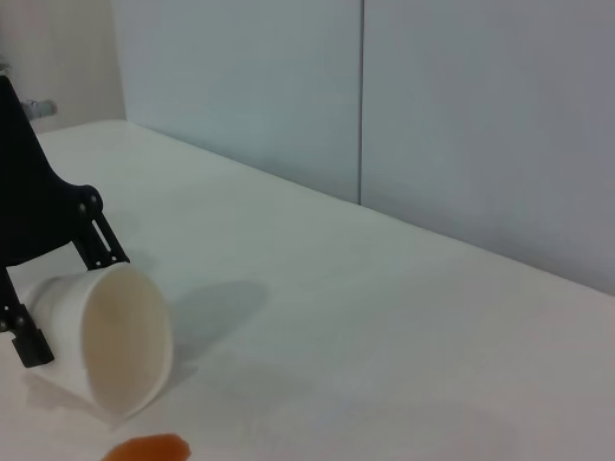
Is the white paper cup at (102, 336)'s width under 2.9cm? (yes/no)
No.
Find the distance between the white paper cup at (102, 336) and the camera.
374mm.
